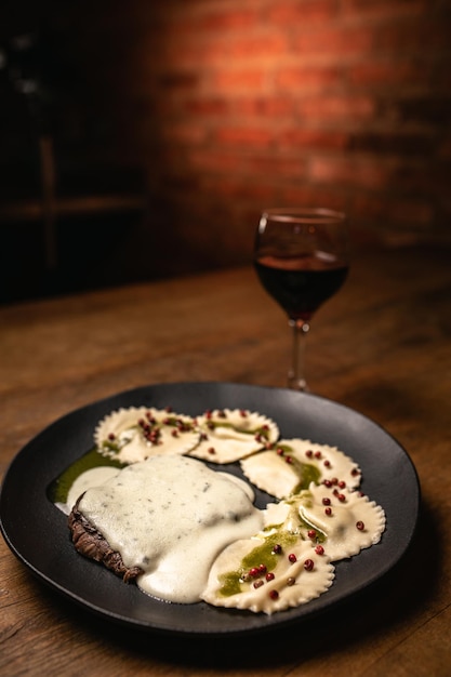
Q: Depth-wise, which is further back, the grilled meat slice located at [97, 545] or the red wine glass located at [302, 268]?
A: the red wine glass
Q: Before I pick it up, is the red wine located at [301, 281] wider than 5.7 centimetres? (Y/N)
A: Y
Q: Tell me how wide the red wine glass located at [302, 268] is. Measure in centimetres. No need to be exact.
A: 8 centimetres
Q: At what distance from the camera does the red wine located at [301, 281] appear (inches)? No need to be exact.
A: 35 inches
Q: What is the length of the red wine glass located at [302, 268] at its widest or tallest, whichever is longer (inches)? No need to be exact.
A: 6 inches
